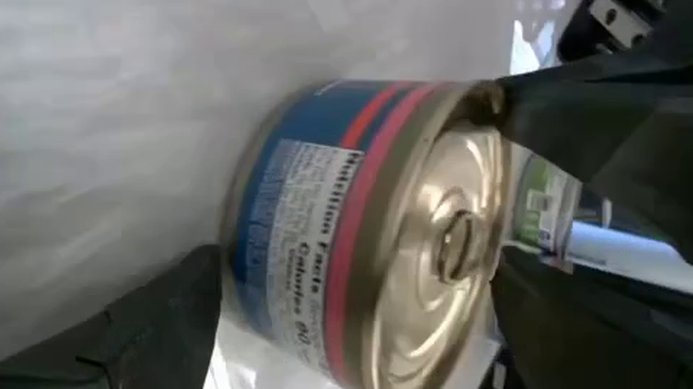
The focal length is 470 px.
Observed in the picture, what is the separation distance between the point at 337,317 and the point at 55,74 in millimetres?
66

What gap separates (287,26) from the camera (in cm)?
10.7

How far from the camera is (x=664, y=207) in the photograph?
144mm

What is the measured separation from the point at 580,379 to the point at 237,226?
71 mm

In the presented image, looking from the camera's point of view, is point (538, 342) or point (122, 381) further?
point (538, 342)

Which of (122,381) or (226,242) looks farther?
(226,242)

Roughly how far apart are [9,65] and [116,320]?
4.0 centimetres

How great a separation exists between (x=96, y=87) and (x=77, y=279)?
3.3 cm

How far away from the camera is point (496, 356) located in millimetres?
454

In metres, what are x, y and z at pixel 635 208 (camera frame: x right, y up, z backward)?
(0.086, -0.004, -0.146)

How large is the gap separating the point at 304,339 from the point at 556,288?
0.166ft

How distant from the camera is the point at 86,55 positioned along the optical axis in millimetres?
70

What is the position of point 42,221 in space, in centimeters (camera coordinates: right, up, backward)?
(-4.8, -0.4, -7.1)

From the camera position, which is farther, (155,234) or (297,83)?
(297,83)

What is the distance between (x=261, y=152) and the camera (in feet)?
0.346

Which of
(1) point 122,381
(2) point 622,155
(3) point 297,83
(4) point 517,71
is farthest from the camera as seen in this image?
(4) point 517,71

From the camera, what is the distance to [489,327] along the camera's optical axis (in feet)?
1.259

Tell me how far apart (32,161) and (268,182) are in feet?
0.151

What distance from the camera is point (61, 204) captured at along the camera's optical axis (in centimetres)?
7.3

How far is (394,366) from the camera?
110mm

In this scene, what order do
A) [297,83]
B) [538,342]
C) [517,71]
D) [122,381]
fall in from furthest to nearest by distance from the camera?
[517,71]
[297,83]
[538,342]
[122,381]

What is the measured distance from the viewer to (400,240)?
0.094m

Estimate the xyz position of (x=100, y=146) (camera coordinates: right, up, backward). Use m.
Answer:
(-0.042, 0.008, -0.076)
